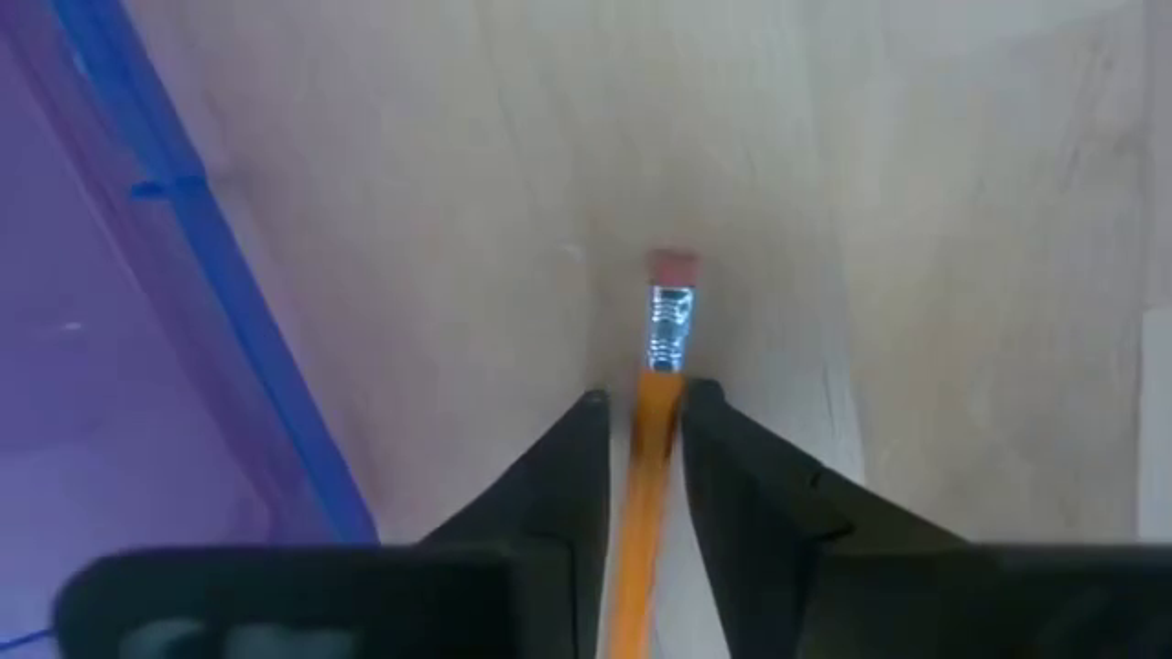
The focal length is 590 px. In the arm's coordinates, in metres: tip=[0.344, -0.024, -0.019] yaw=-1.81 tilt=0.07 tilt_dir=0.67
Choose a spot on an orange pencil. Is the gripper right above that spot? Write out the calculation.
Orange pencil: at (645, 478)
Spot straight below the gripper: (642, 430)
Gap right in the picture ≈ 0.001 m
Gap up in the picture ≈ -0.003 m
Picture right, in the arm's axes = (cos(yaw), sin(yaw)) = (cos(-1.81), sin(-1.81)) = (-0.237, -0.972)
Picture up, in the arm's axes = (-sin(yaw), cos(yaw)) = (0.972, -0.237)
Move = gap right × picture right + gap up × picture up = 0.001 × (-0.237, -0.972) + (-0.003) × (0.972, -0.237) = (-0.003, 0.000) m
Target = tip + move = (0.344, -0.024) + (-0.003, 0.000) = (0.341, -0.024) m
Distance to move = √((-0.003)² + 0.000²) = 0.003 m
Lined up (within 0.02 m)? 0.003 < 0.02, so yes
